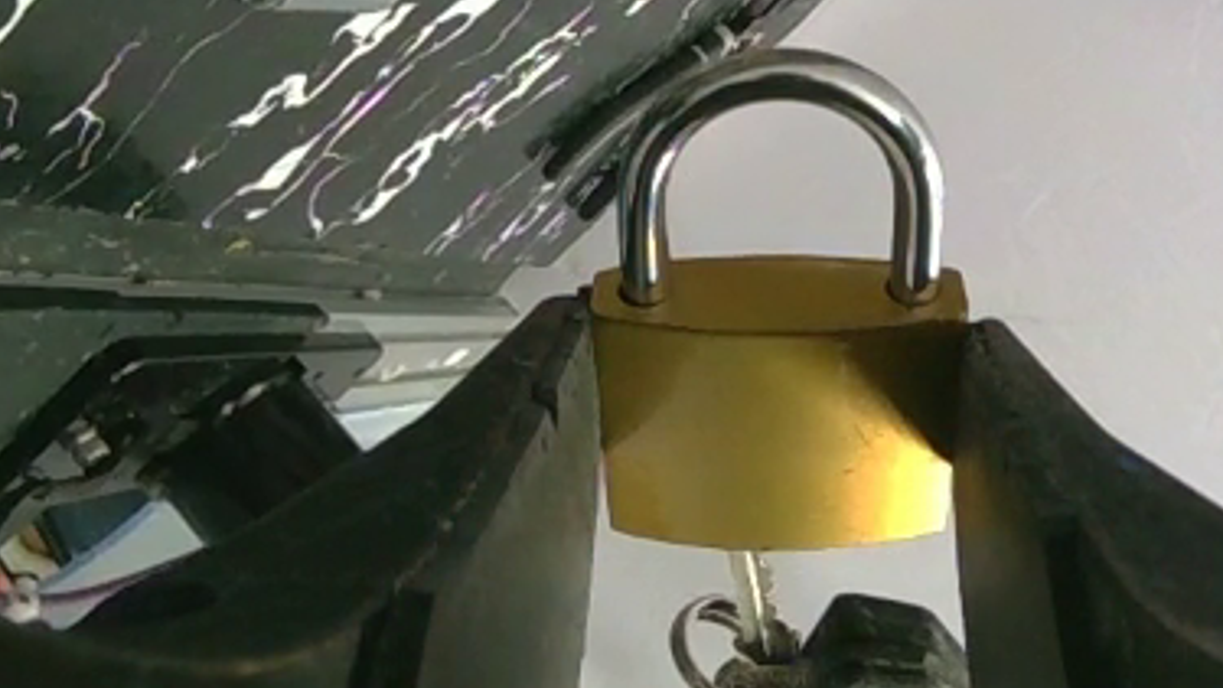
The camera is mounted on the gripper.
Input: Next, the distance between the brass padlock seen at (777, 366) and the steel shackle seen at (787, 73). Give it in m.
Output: 0.028
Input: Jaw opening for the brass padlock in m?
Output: 0.037
